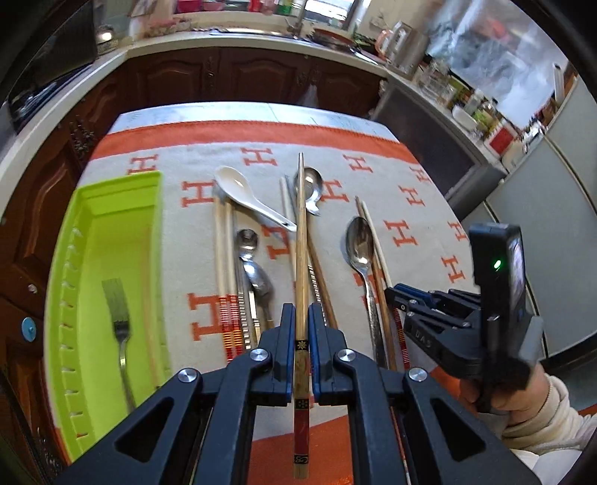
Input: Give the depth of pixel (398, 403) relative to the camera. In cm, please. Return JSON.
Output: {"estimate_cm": 6.2}
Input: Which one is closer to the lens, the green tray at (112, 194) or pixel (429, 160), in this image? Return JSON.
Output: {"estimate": "green tray at (112, 194)"}
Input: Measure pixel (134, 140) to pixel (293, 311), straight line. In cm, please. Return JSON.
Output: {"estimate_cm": 38.5}
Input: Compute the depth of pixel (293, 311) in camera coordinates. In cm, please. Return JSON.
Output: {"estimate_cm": 11.9}
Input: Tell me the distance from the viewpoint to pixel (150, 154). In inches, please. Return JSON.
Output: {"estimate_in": 10.7}
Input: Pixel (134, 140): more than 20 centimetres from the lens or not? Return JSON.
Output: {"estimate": true}
